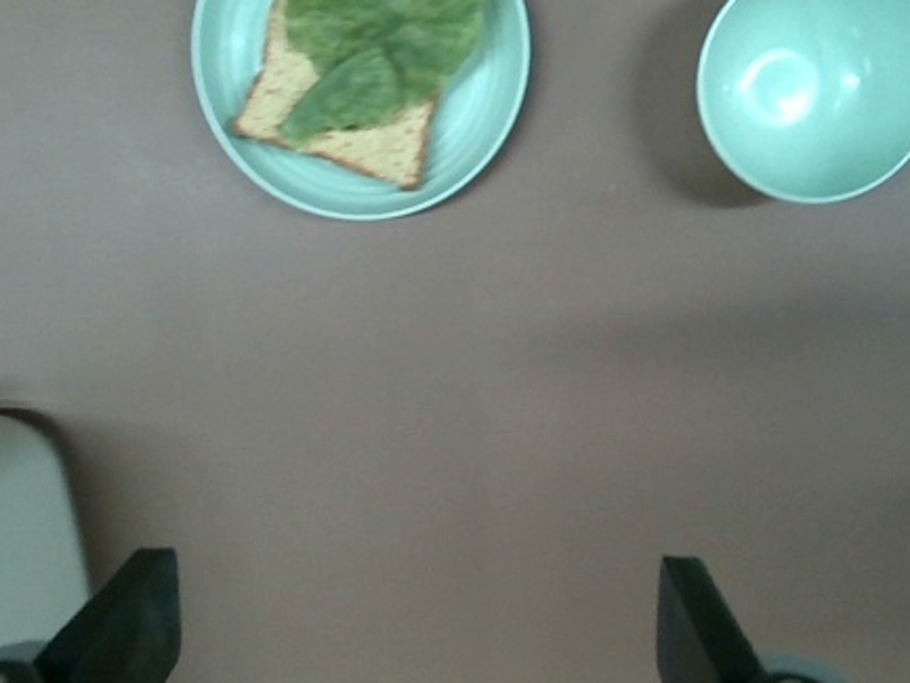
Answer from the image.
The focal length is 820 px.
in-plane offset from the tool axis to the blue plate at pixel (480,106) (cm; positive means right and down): (2, -15)
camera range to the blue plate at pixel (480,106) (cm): 49
